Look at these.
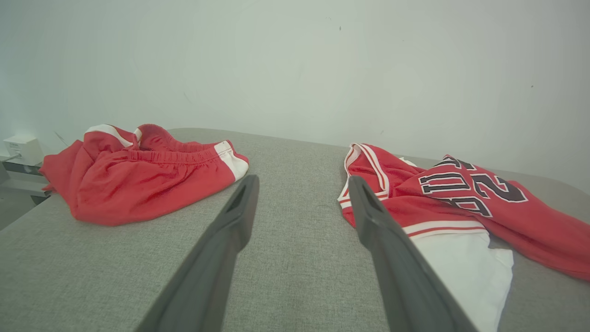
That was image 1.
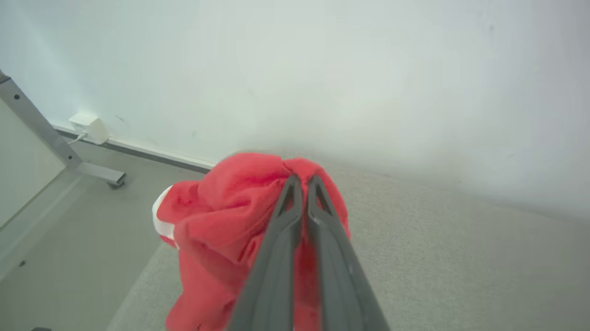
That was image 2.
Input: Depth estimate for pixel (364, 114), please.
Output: approximately 45.7 centimetres
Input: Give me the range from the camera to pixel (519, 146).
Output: approximately 44.7 centimetres
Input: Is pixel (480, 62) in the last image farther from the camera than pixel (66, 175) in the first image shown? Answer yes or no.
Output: yes
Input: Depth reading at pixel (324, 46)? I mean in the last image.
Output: approximately 38.5 centimetres
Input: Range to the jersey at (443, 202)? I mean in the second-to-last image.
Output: approximately 28.1 centimetres
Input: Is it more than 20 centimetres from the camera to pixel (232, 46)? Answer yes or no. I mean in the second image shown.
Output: yes
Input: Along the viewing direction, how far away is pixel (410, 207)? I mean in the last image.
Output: approximately 39.0 centimetres
